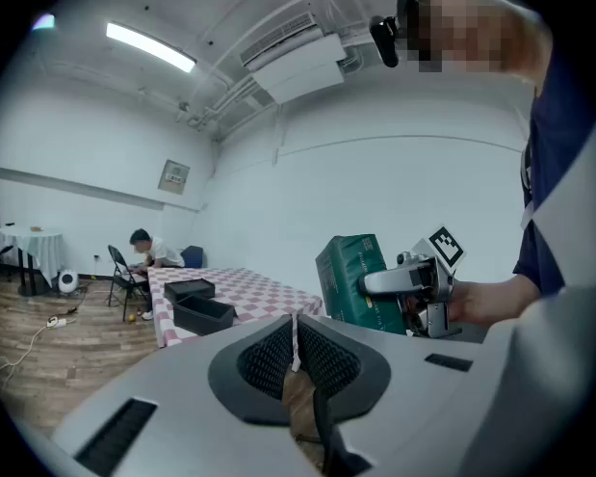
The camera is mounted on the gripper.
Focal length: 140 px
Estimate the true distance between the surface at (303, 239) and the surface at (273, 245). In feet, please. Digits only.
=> 1.1
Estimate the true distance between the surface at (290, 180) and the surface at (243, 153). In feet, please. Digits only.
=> 3.9
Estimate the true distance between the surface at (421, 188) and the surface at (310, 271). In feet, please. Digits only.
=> 3.5
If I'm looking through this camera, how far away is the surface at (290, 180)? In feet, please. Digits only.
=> 4.7
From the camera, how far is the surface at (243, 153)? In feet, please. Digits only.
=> 6.6
